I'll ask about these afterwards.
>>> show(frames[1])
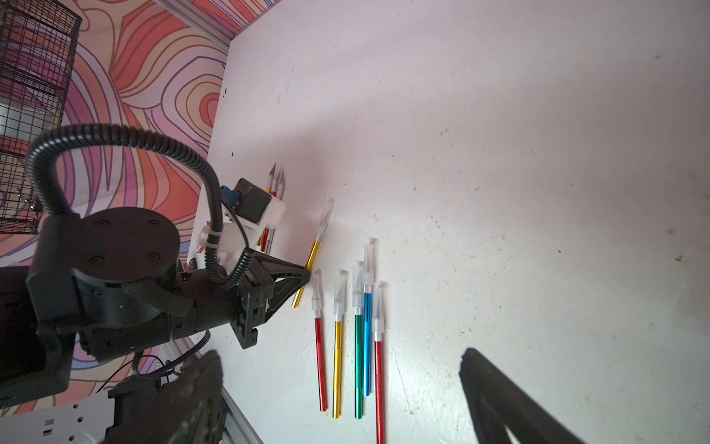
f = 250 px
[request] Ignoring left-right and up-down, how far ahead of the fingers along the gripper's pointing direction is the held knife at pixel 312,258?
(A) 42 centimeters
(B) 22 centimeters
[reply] (B) 22 centimeters
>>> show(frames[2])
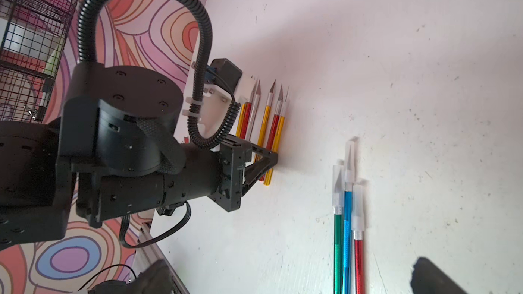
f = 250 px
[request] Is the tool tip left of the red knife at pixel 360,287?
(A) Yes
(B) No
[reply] (A) Yes
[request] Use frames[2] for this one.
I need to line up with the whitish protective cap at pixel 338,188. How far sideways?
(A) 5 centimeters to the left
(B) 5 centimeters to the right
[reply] (B) 5 centimeters to the right
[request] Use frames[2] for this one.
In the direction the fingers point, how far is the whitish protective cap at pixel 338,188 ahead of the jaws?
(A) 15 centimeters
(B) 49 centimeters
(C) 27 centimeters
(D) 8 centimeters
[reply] (A) 15 centimeters
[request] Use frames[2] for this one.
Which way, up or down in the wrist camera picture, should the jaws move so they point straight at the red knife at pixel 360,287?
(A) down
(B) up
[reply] (A) down
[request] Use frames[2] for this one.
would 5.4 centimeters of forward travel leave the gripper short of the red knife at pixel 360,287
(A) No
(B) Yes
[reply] (B) Yes
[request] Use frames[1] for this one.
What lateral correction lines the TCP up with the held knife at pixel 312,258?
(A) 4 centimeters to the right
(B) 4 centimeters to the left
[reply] (B) 4 centimeters to the left
